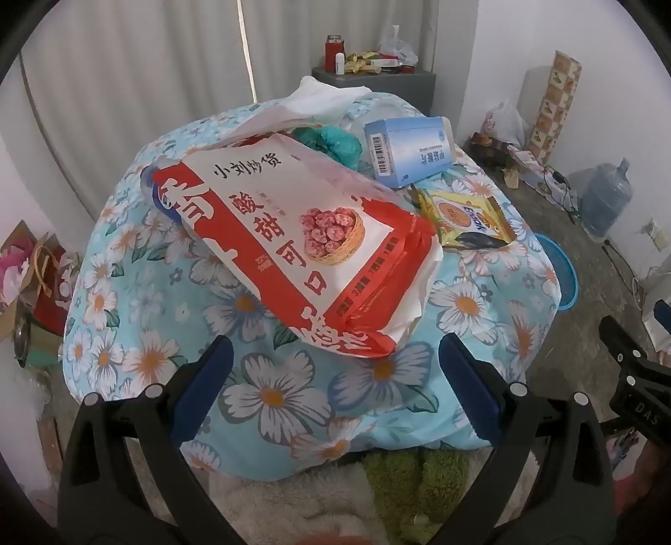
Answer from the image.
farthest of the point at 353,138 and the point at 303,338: The point at 353,138
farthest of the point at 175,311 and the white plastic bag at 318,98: The white plastic bag at 318,98
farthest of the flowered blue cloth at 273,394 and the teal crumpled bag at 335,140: The teal crumpled bag
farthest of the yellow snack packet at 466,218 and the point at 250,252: The yellow snack packet at 466,218
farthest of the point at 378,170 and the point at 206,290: The point at 378,170
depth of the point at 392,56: 94.6cm
